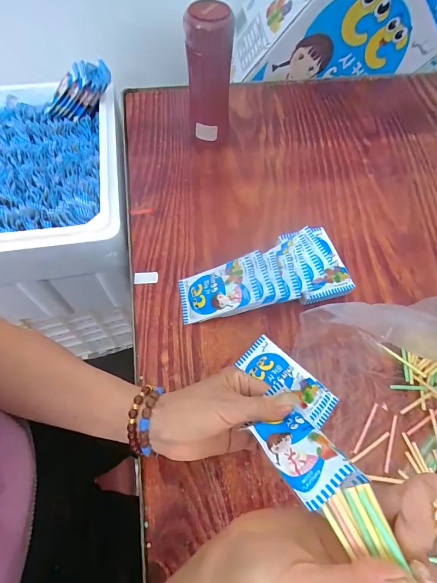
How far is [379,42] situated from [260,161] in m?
0.38

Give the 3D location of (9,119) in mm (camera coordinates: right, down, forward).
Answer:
(-411, -338, 608)

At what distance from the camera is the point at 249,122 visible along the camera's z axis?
590 millimetres

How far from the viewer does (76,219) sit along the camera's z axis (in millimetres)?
462

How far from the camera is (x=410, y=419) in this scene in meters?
0.35

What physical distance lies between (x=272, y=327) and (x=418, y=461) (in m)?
0.21

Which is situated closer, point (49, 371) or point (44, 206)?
point (49, 371)

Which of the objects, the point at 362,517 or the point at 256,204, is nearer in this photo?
the point at 362,517

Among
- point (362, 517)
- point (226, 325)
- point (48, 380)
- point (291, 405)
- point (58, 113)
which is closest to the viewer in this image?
point (362, 517)

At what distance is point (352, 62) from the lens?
654mm

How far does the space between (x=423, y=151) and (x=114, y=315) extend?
0.78 meters

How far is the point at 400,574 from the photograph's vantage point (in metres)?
0.15

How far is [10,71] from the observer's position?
83.6 cm

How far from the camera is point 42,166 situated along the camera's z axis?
530 mm

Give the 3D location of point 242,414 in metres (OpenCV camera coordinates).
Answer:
(0.020, 0.102, 0.258)

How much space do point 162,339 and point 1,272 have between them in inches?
10.79

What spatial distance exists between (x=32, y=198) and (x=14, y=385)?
34.6 centimetres

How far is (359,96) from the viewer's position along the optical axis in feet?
2.09

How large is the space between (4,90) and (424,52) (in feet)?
2.80

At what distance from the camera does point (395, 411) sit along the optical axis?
0.35m

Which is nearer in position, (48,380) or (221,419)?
(221,419)

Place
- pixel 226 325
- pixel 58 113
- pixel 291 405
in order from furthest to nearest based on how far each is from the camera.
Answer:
pixel 58 113, pixel 226 325, pixel 291 405

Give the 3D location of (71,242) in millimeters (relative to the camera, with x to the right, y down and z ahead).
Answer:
(-207, -69, 436)
